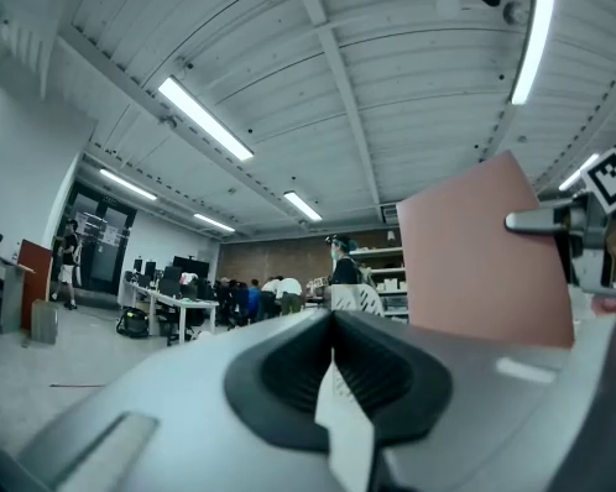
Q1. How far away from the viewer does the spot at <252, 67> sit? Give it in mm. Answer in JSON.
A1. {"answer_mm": 1243}

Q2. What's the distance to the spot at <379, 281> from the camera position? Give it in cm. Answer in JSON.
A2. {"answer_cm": 381.9}

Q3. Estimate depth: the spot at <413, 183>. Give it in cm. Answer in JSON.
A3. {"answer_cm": 292.2}

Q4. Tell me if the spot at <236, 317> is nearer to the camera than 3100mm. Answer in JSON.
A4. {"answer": false}

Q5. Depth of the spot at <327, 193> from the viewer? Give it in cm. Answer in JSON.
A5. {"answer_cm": 344.0}

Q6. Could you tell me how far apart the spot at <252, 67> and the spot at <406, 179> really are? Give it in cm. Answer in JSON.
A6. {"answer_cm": 282.6}

